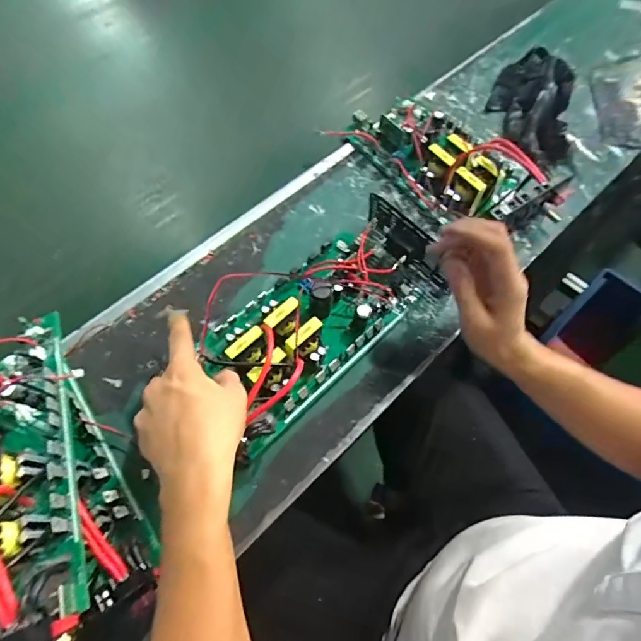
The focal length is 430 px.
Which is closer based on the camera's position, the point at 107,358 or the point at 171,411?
the point at 171,411

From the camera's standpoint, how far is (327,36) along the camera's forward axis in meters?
0.827

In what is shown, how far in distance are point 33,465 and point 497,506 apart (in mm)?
505

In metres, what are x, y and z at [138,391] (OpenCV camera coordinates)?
(-0.184, 0.072, 0.431)

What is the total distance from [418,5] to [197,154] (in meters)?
1.240

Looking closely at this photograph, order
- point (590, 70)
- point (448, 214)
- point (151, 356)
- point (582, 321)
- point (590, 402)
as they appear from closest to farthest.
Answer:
point (590, 402)
point (151, 356)
point (448, 214)
point (590, 70)
point (582, 321)

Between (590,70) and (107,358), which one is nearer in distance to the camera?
(107,358)

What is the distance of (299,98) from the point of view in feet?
3.730

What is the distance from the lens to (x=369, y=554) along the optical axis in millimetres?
552

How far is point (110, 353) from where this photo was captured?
17.81 inches

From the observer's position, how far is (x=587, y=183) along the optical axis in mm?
566

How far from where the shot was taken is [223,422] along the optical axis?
316 millimetres

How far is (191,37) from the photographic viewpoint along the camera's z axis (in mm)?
1145

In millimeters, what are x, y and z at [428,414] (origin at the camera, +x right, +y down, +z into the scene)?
(150, 130, 592)

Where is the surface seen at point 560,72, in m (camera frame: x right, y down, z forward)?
(0.326, -0.337, 0.577)

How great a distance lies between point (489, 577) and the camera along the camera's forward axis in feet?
1.156

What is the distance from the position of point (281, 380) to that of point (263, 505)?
11.7 centimetres

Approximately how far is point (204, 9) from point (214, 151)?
55.9 cm

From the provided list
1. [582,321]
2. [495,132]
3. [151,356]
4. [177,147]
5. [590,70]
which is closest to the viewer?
[151,356]

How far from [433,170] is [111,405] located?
1.491 feet

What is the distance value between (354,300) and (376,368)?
8.3 cm

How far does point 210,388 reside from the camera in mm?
333

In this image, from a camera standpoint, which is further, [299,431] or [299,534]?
[299,534]
